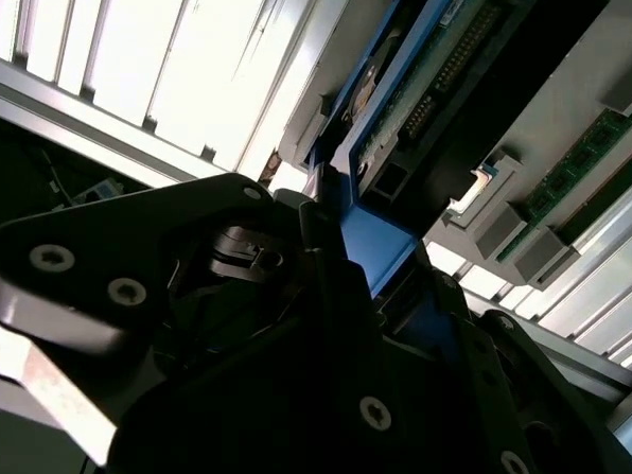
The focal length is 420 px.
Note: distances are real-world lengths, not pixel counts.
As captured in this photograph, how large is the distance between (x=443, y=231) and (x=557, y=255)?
2.85 inches

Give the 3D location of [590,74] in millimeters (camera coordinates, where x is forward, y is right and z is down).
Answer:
(231, 154, -91)

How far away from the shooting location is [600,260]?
0.30 m

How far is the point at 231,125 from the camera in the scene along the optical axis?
26.4 cm

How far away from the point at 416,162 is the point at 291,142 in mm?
156

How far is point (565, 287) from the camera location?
316 millimetres

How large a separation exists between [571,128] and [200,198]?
9.34 inches

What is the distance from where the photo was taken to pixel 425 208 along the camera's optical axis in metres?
0.12

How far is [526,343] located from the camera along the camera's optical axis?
0.12 meters

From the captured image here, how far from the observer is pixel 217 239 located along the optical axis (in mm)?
104

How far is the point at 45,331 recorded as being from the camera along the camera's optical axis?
2.55 inches

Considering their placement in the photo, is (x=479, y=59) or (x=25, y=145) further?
(x=25, y=145)

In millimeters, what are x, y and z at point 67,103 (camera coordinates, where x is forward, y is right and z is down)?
(259, -153, -82)

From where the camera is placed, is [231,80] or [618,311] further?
[618,311]

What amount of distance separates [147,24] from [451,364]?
242 millimetres

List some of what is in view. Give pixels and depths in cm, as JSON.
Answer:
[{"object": "ribbed table", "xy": [143, 52], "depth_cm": 24.4}]

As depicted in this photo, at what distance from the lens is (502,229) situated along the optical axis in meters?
0.27

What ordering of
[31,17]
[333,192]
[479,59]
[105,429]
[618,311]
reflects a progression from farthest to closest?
[618,311], [31,17], [333,192], [479,59], [105,429]
